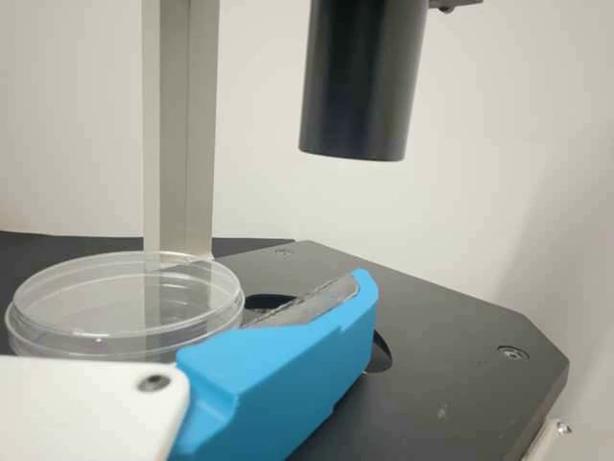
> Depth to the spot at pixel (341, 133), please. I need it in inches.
About 6.3 in
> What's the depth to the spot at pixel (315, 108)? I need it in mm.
About 164 mm
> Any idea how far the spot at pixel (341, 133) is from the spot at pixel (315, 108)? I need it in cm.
About 1.5 cm
